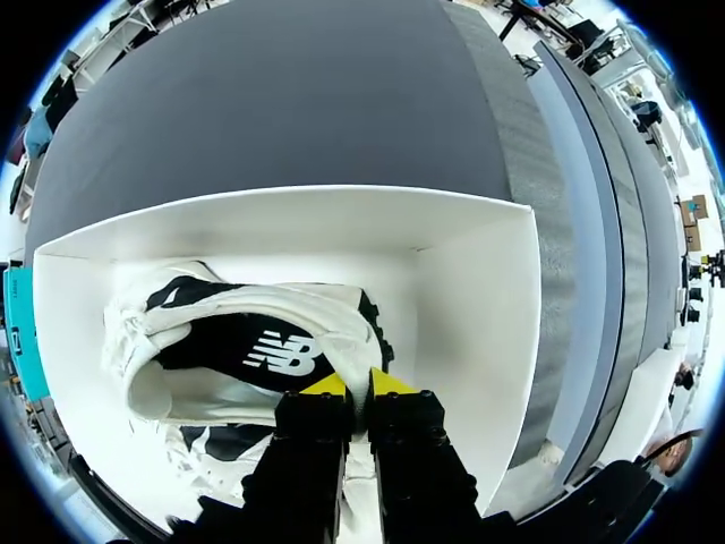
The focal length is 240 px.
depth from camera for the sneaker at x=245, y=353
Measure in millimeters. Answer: 148 millimeters
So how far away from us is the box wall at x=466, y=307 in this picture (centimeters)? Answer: 12 centimeters
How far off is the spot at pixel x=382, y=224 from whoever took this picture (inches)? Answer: 4 inches
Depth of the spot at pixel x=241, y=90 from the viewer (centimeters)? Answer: 20 centimeters
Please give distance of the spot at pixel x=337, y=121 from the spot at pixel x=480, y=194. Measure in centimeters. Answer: 17 centimeters
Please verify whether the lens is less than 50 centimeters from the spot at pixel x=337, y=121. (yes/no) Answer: yes
